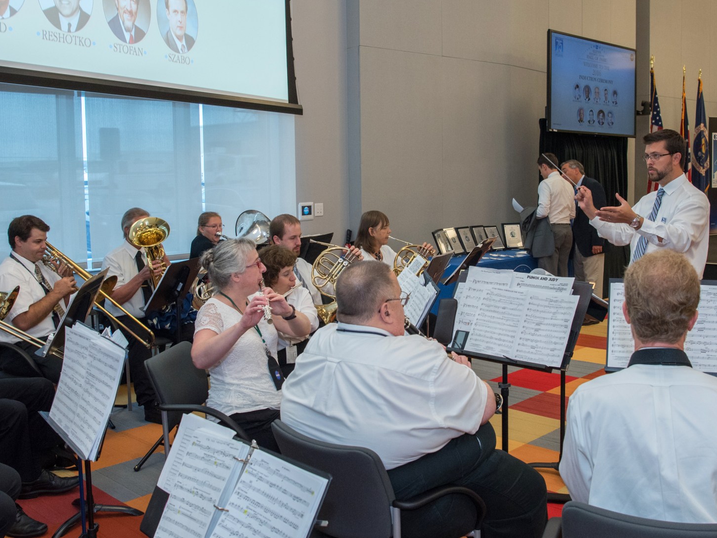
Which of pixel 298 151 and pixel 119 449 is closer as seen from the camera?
pixel 119 449

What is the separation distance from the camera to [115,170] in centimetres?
528

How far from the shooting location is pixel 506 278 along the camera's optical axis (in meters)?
3.08

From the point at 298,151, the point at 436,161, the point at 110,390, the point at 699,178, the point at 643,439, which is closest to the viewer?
the point at 643,439

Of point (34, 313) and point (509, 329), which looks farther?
point (34, 313)

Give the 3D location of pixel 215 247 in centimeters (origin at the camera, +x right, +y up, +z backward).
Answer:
(-63, 10, -298)

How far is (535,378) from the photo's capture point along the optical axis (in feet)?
18.5

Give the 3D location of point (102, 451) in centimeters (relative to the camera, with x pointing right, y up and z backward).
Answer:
(-155, -110, -407)

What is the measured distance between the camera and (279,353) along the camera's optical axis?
3907 mm

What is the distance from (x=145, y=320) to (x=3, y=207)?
1.25m

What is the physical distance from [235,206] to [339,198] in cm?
113

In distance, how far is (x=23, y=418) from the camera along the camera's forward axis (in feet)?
10.6

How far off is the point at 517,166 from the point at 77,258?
18.8ft

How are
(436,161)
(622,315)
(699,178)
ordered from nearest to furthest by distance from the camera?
(622,315)
(436,161)
(699,178)

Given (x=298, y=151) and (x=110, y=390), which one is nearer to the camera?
(x=110, y=390)

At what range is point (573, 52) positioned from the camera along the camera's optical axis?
831 centimetres

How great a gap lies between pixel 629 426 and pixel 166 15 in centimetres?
459

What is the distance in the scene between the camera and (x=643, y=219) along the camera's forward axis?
380cm

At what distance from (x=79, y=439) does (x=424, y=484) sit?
3.58ft

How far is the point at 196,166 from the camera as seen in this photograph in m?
5.87

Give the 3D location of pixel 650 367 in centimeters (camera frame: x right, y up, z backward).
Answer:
(71, -24, -168)

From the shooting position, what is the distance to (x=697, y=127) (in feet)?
36.9

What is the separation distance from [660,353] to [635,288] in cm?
19
